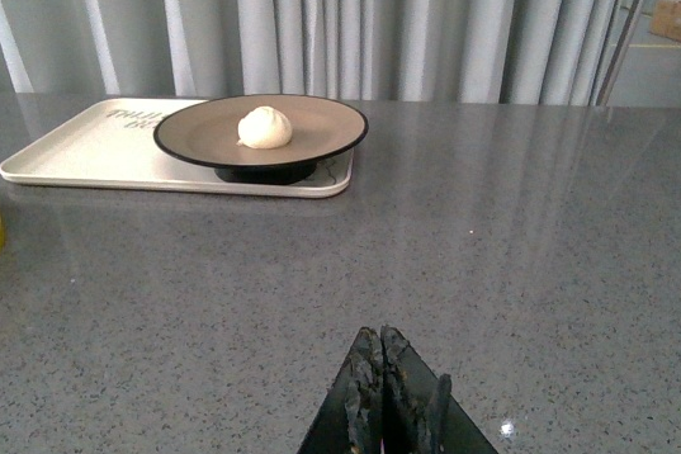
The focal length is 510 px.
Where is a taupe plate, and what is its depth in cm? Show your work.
Position in the image: (199, 135)
Endpoints: (154, 133), (365, 133)
Apparent size = 365 − 154 = 211 px
True size ≈ 21.7 cm
Depth = focal length × true size / apparent size = 510 × 21.7 / 211 = 52.5 cm
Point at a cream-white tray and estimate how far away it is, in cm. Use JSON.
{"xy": [103, 147], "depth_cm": 61.5}
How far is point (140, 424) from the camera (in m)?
0.28
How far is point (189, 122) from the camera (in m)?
0.57
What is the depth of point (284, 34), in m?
0.74
